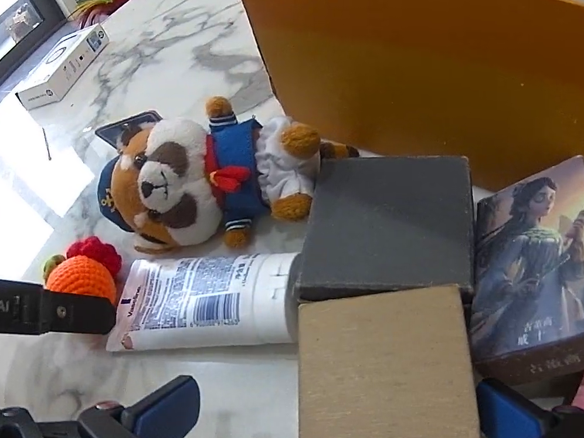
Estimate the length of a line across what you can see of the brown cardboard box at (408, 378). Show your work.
Actual size ~ 4.5 cm
Endpoints: (299, 388), (471, 373)
Size in pixels = sqrt((471 - 299)**2 + (388 - 373)**2) = 173 px
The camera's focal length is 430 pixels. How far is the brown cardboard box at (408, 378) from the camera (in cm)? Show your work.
Depth = focal length * actual size / size in pixels = 430 * 4.5 / 173 = 11.2 cm
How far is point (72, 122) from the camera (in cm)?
32.9
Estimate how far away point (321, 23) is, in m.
0.166
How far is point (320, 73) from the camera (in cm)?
19.3
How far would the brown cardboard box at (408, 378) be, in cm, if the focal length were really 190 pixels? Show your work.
Depth = focal length * actual size / size in pixels = 190 * 4.5 / 173 = 4.9 cm
